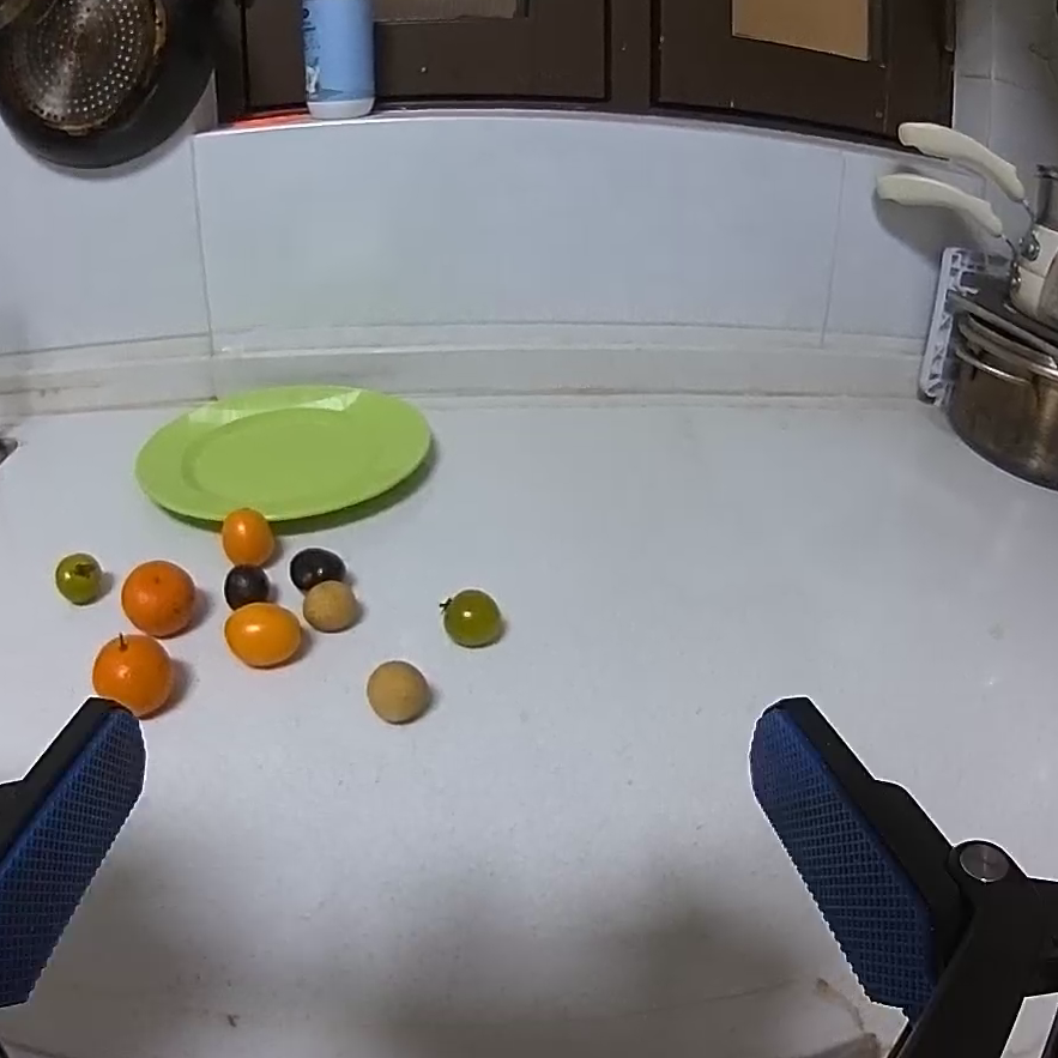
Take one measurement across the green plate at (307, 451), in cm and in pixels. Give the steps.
Actual span ≈ 21.5 cm
Opposite edges: (135, 469), (431, 439)
Span in pixels = √((431 - 135)² + (469 - 439)²) = 298 px
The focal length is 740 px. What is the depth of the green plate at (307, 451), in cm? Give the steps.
Distance = focal length × actual span / span in pixels = 740 × 21.5 / 298 = 53.4 cm
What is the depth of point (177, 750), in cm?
29.8
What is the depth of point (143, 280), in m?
0.606
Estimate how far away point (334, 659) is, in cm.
35.4
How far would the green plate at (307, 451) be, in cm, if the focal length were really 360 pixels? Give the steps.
Distance = focal length × actual span / span in pixels = 360 × 21.5 / 298 = 26.0 cm
